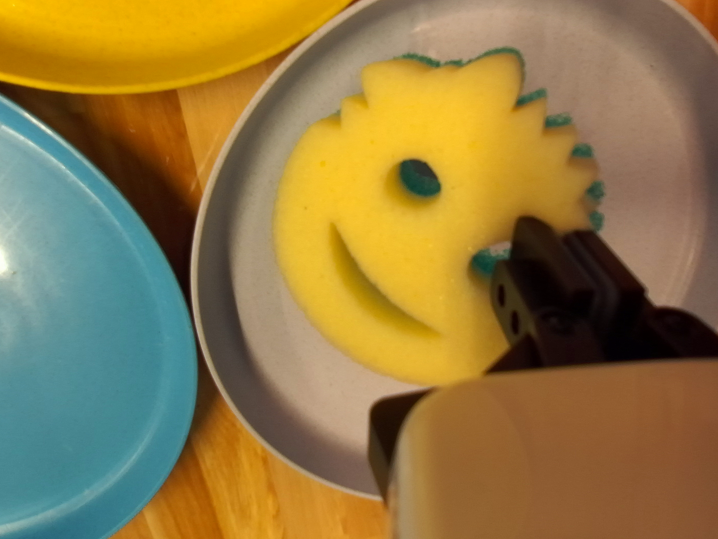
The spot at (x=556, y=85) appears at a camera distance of 22.4 cm.
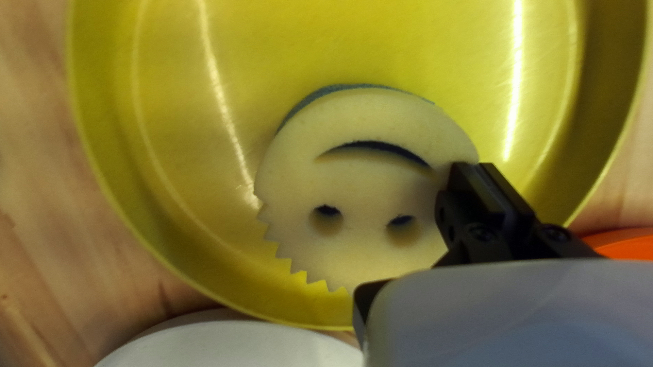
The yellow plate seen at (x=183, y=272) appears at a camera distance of 19.7 cm.
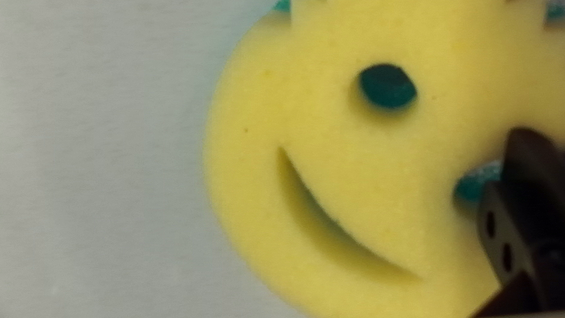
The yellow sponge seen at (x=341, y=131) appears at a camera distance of 15.4 cm.
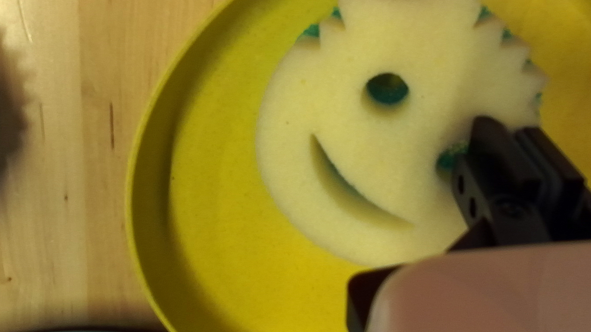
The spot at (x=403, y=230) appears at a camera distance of 16.4 cm.
